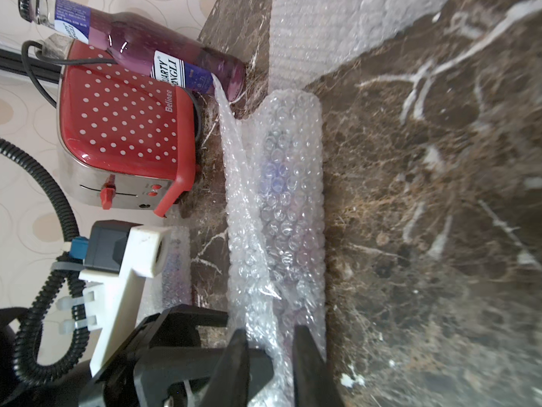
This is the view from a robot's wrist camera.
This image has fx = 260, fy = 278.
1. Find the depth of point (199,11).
approximately 486 millimeters
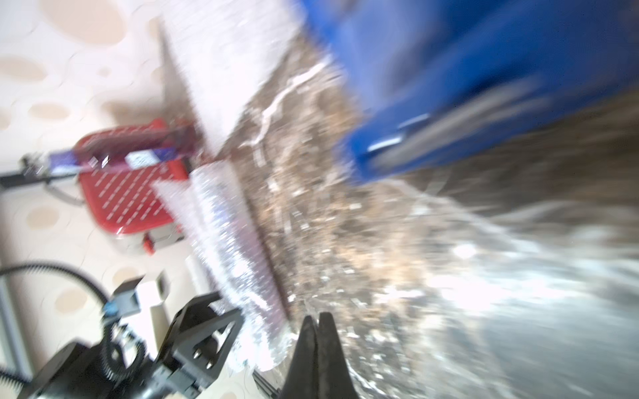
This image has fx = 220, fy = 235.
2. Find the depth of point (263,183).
approximately 262 millimeters
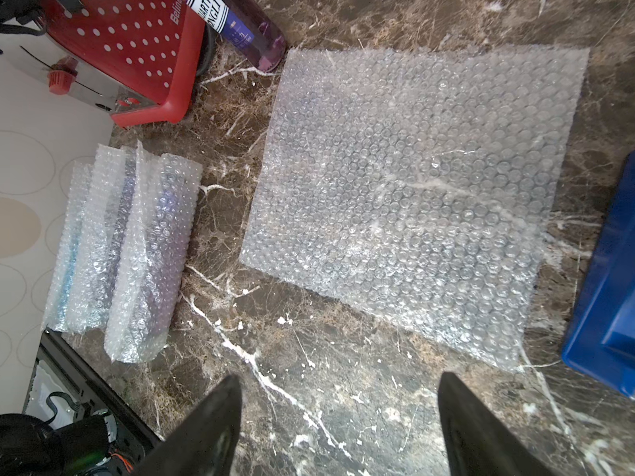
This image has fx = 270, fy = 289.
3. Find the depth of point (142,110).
approximately 430 millimeters
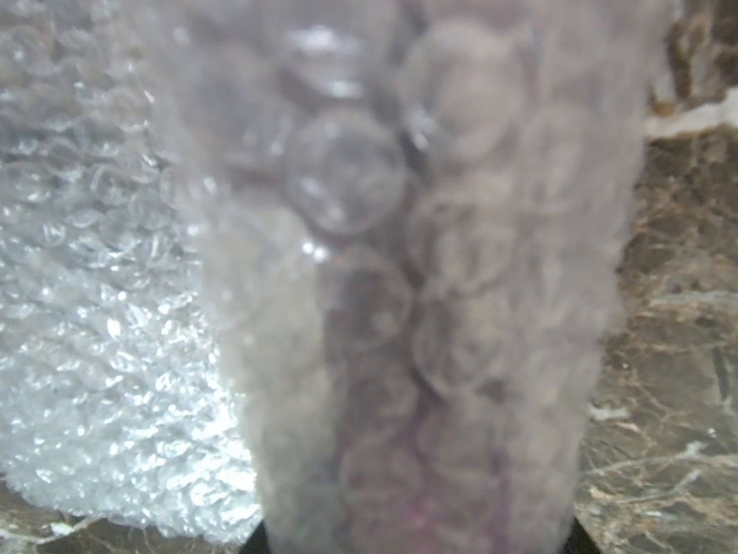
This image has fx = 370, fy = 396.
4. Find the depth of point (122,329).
approximately 116 millimeters
